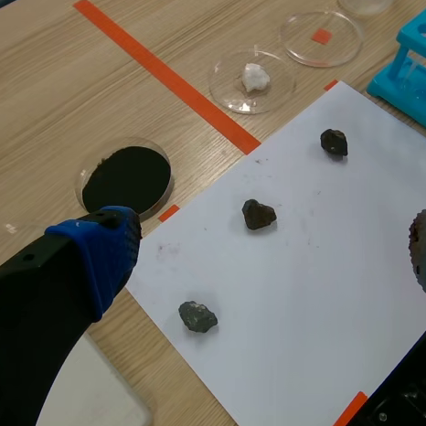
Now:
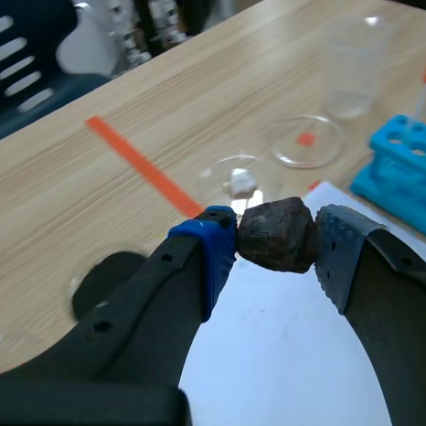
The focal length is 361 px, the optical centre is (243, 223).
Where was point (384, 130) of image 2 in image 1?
[415, 21]
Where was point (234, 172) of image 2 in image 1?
[247, 67]
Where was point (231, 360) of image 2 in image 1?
[251, 250]
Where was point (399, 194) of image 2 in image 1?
[419, 96]
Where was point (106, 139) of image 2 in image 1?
[101, 26]
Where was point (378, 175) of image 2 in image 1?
[398, 77]
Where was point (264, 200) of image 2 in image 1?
[278, 100]
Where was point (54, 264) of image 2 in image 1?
[59, 158]
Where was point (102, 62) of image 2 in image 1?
out of view
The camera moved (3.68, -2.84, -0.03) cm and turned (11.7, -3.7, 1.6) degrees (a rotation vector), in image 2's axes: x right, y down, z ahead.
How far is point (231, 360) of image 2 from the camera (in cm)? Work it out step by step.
Match in image 1: (251, 250)
Lens distortion: small
With the camera's turn undone = (251, 250) rotated by (-11.7, 3.7, -1.6) degrees = (277, 326)
Parallax in x = 277 - 231 = 46 px
Pixels from centre = 277 - 243 = 34 px
Depth = (focal length × move right - pixels from centre × move ahead) / parallax = (361 × 3.68 - 34 × (-0.03)) / 46 = (1328.48 - (-1.02)) / 46 = 1329.5 / 46 = 28.9 cm
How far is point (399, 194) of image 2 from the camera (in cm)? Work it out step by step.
Match in image 1: (419, 96)
Lens distortion: small
With the camera's turn undone = (419, 96) rotated by (-11.7, 3.7, -1.6) degrees = (436, 167)
Parallax in x = 436 - 399 = 37 px
Pixels from centre = 436 - 243 = 193 px
Depth = (focal length × move right - pixels from centre × move ahead) / parallax = (361 × 3.68 - 193 × (-0.03)) / 37 = (1328.48 - (-5.79)) / 37 = 1334.27 / 37 = 36.1 cm
